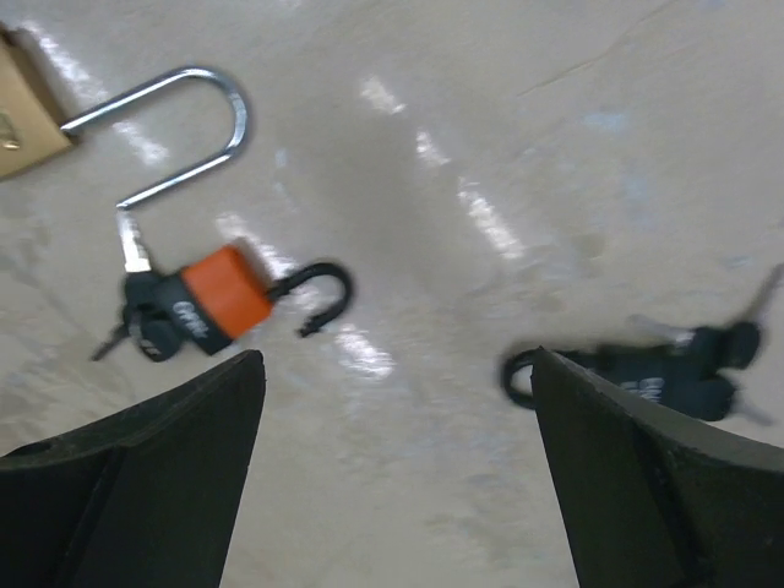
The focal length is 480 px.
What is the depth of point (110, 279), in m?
0.253
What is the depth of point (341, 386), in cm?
27.7
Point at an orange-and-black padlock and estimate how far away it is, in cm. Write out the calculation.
Location: (216, 299)
Endpoints: (163, 310), (350, 275)
Apparent size = √((350 − 163)² + (310 − 275)²) = 190 px
Actual size ≈ 9.3 cm
Distance from the camera = focal length × actual size ÷ apparent size = 480 × 9.3 ÷ 190 = 23.5 cm
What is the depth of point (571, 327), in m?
0.270
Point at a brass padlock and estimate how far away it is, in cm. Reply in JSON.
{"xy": [37, 131], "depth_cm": 21.5}
